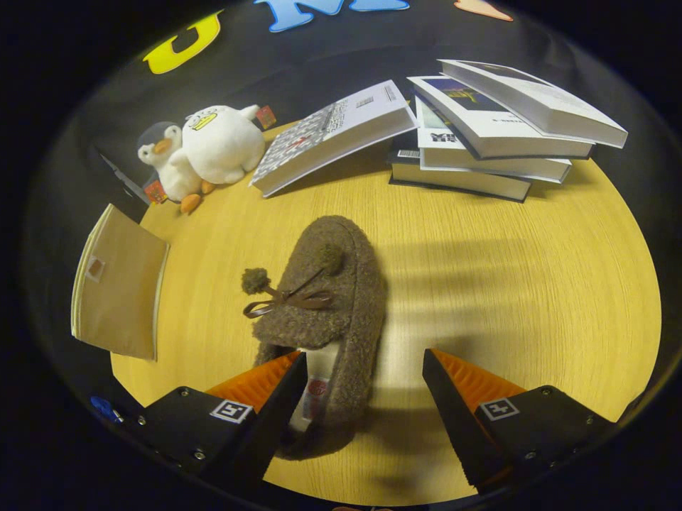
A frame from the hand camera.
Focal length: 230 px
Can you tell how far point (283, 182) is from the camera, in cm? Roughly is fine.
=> Point (283, 182) sits about 29cm away.
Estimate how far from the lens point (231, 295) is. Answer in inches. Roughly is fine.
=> Looks like 11in.
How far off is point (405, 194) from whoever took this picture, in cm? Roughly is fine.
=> Looks like 25cm.
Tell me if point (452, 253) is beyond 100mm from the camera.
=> yes
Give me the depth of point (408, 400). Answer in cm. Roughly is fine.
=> Point (408, 400) sits about 15cm away.
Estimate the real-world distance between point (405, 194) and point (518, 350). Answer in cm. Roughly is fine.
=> About 21cm apart.
